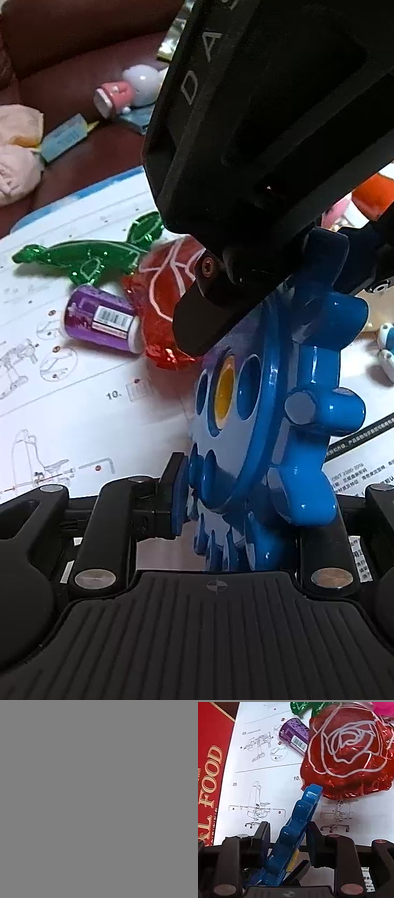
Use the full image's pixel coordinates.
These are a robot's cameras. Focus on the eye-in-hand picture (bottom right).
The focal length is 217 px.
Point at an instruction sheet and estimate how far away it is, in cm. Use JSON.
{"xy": [259, 767], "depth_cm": 37.8}
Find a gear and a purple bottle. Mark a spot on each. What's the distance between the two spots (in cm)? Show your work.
Gear: at (297, 818), depth: about 13.2 cm
Purple bottle: at (294, 735), depth: about 30.7 cm
Gap across the image: about 8.4 cm
Depth gap = 30.7 - 13.2 = 17.5 cm
Straight-line distance = sqrt(gap across the image^2 + depth gap^2) = sqrt(8.4^2 + 17.5^2) = 19.4 cm
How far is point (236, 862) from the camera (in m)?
0.073
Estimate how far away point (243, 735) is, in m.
0.432
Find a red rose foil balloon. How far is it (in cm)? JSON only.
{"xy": [349, 755], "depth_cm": 22.0}
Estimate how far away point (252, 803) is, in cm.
35.9
